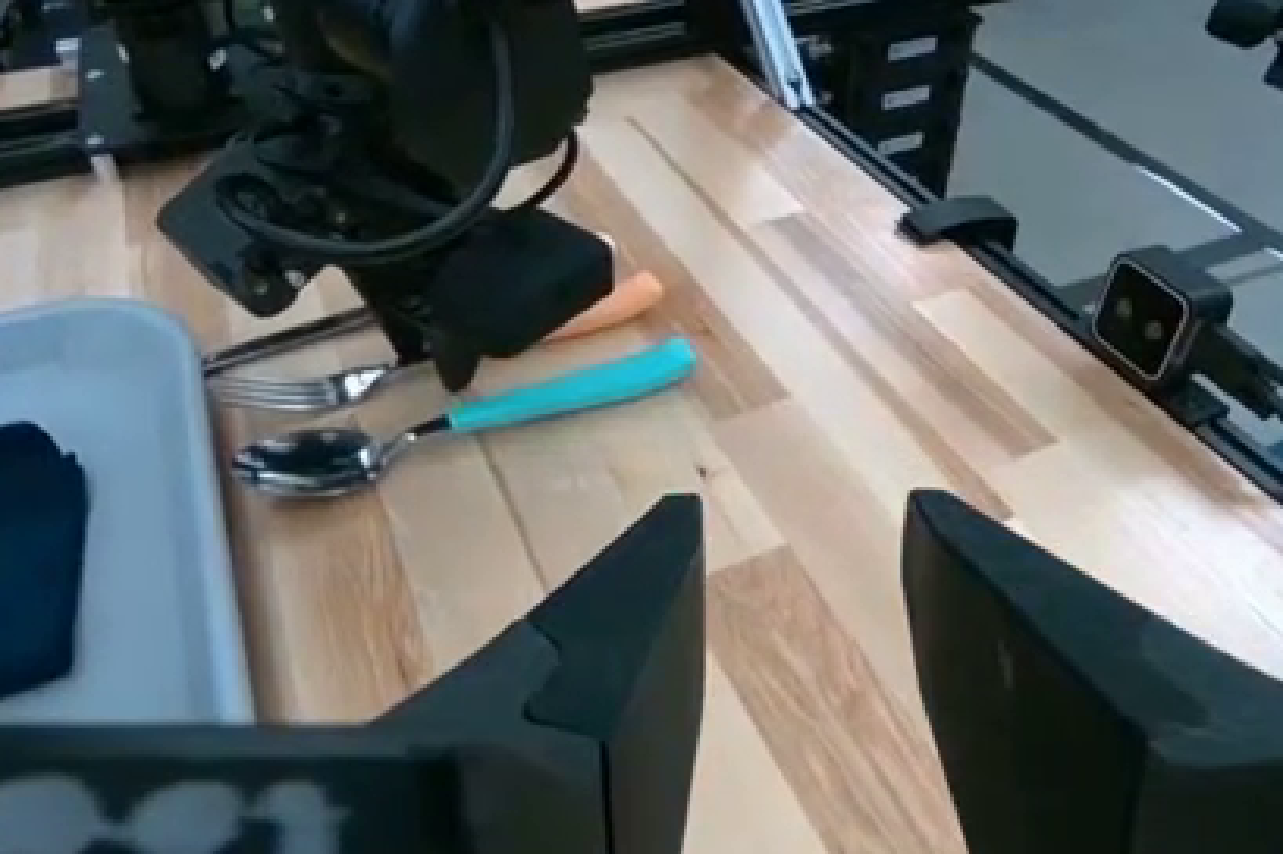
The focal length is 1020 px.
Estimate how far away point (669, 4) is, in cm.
76.7
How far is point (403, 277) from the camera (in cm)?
36.8
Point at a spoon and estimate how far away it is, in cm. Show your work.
Pixel: (315, 463)
Edge pixels: (242, 482), (690, 372)
Apparent size = √((690 − 242)² + (482 − 372)²) = 461 px
Actual size ≈ 18.7 cm
Distance from the camera = focal length × actual size ÷ apparent size = 1020 × 18.7 ÷ 461 = 41.4 cm
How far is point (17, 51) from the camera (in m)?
2.382
